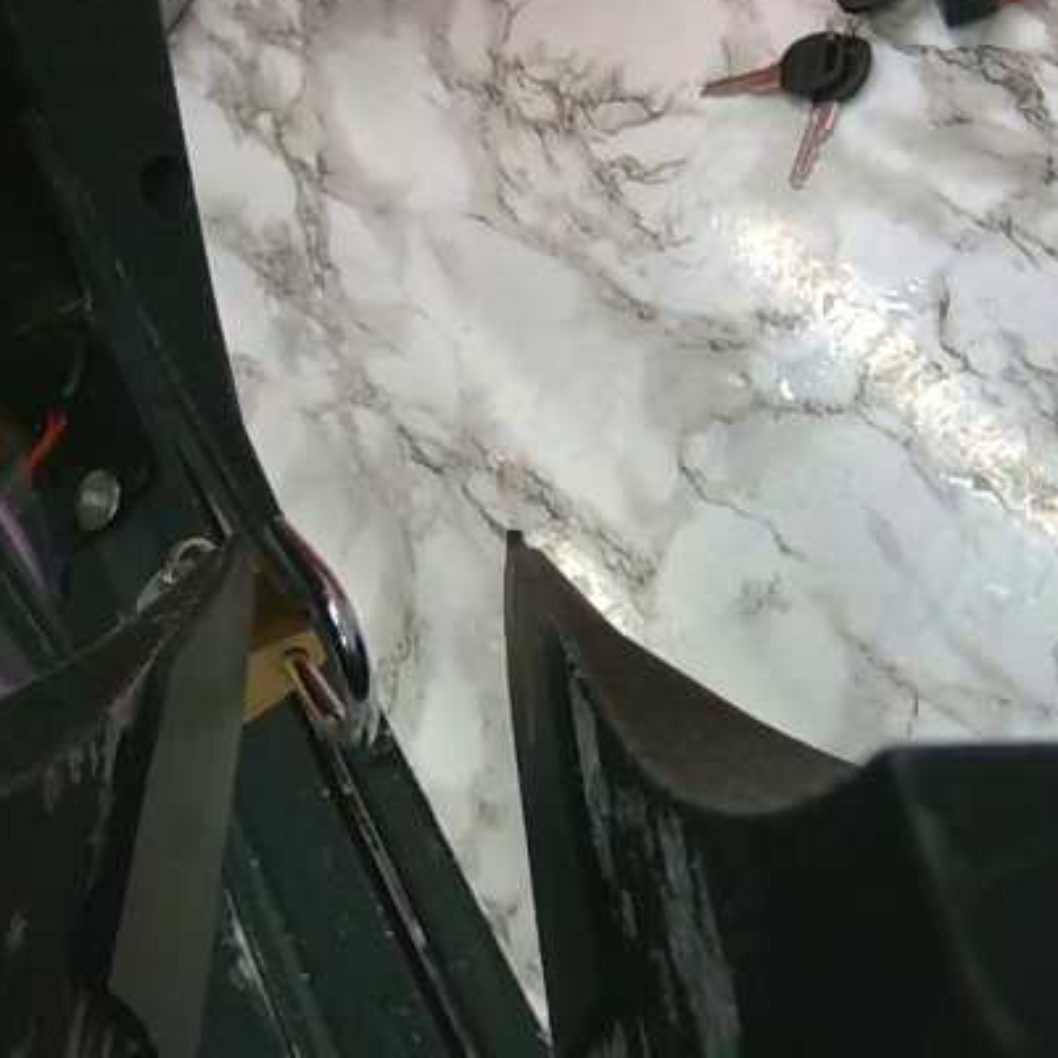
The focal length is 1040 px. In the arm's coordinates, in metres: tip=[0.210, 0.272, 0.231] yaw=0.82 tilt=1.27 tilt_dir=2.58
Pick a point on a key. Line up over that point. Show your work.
Key: at (824, 106)
Spot straight below the gripper: (767, 689)
Offset right in the picture ≈ 0.047 m
Offset up in the picture ≈ 0.194 m
Picture right, in the arm's axes = (cos(yaw), sin(yaw)) = (cos(0.82), sin(0.82)) = (0.682, 0.731)
Picture up, in the arm's axes = (-sin(yaw), cos(yaw)) = (-0.731, 0.682)
Move = offset right × picture right + offset up × picture up = 0.047 × (0.682, 0.731) + 0.194 × (-0.731, 0.682) = (-0.110, 0.167) m
New position = tip + move = (0.210, 0.272) + (-0.110, 0.167) = (0.100, 0.439) m
Length of the move = √((-0.110)² + 0.167²) = 0.200 m
Already lined up (within 0.02 m)? 0.200 ≥ 0.02, so no
